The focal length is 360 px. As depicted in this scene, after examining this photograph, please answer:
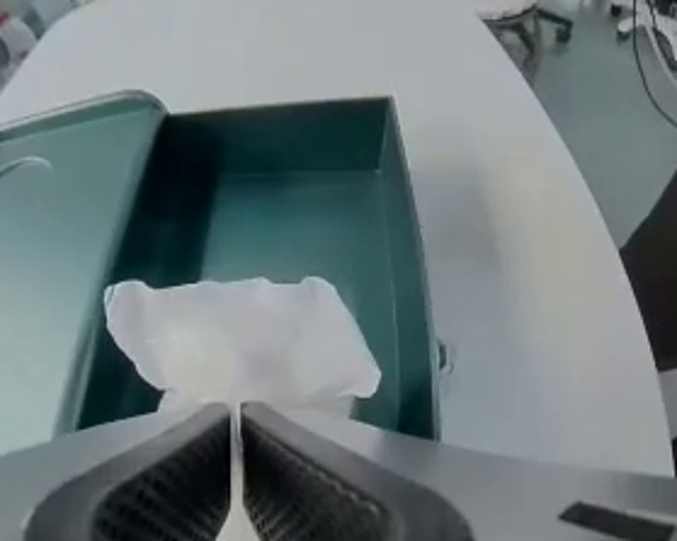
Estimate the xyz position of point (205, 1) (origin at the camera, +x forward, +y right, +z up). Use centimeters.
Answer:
(37.5, -15.5, 35.0)

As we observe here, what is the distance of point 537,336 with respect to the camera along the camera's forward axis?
190 millimetres

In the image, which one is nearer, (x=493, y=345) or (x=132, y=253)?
(x=132, y=253)

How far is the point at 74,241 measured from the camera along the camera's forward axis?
5.44 inches

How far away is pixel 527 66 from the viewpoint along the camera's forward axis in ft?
3.996

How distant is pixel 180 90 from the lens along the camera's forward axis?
0.966 feet

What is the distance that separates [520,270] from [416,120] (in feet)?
0.413

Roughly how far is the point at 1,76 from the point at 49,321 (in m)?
2.514

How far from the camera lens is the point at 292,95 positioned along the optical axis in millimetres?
276

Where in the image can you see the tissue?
(246, 331)

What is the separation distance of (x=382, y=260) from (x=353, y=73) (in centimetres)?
17.5

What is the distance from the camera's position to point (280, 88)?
0.282m

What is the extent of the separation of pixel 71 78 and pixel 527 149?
1.595ft

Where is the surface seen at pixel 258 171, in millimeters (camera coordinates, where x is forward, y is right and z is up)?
(223, -49, 63)

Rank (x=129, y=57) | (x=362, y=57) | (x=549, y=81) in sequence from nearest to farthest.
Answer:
(x=362, y=57), (x=129, y=57), (x=549, y=81)

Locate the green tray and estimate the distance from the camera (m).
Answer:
(294, 188), 0.222 m

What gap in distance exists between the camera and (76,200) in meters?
0.147

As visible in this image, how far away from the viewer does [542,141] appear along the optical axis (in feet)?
0.793

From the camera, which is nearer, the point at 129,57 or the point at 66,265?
the point at 66,265
